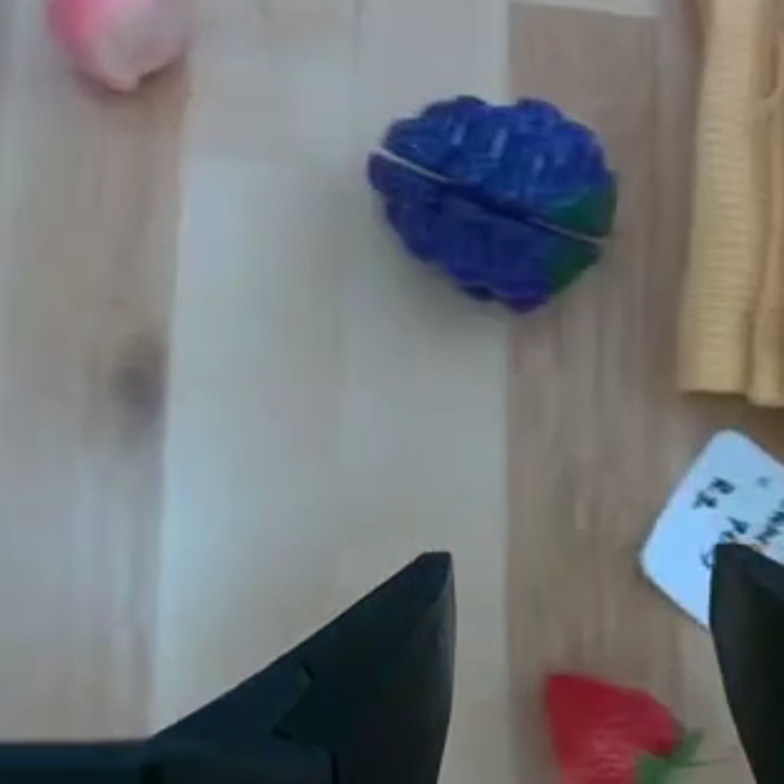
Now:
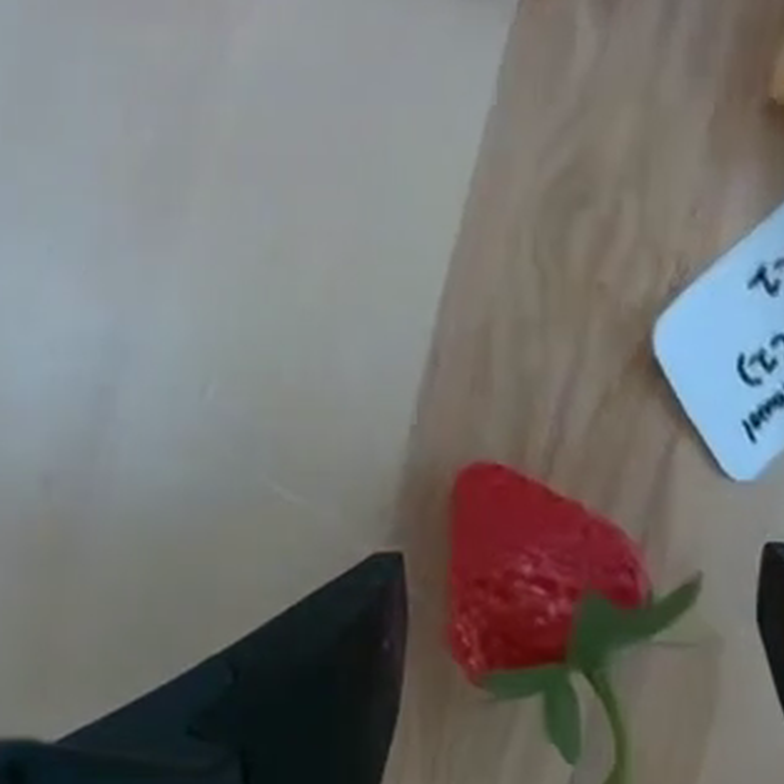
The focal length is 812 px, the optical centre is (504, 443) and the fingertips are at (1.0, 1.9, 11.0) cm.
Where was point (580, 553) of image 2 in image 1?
[632, 726]
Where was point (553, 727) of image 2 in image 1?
out of view
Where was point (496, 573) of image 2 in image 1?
[585, 752]
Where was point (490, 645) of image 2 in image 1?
out of view
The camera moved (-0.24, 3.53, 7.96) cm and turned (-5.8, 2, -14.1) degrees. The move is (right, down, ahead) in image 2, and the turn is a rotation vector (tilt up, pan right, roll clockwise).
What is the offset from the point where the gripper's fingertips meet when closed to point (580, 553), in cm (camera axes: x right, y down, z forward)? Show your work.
In image 1: (632, 726)
Lens distortion: small
Without the rotation = (632, 726) rotated by (5.8, -2, 14.1) degrees = (540, 655)
Shift in y = 655 − 553 = 102 px
Pixels from centre = 655 − 443 = 212 px
Depth = (focal length × move down − pixels from centre × move ahead) / shift = (812 × 3.53 − 212 × 7.96) / 102 = (2866.36 − 1687.52) / 102 = 1178.84 / 102 = 11.6 cm
Right of the camera = (x − centre x) × depth / focal length = (580 − 504) × 11.6 / 812 = 1.1 cm
Down from the camera = (y − centre y) × depth / focal length = (553 − 443) × 11.6 / 812 = 1.6 cm
Offset = (right, down, depth) − fingertips = (1.1, 1.6, 11.6) − (1.0, 1.9, 11.0) = (0.1, -0.3, 0.6) cm
Would the fingertips close on that exact spot? maybe
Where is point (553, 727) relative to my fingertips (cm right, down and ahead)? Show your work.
In image 1: out of view, so can't triangulate
Estimated depth ≈ 13.0 cm
Right of the camera = (x − centre x) × depth / focal length = (553 − 504) × 13.0 / 812 = 0.8 cm
Down from the camera = (y − centre y) × depth / focal length = (727 − 443) × 13.0 / 812 = 4.5 cm
Offset = (right, down, depth) − fingertips = (0.8, 4.5, 13.0) − (1.0, 1.9, 11.0) = (-0.2, 2.6, 2.0) cm
Would the fingertips close on that exact spot? no
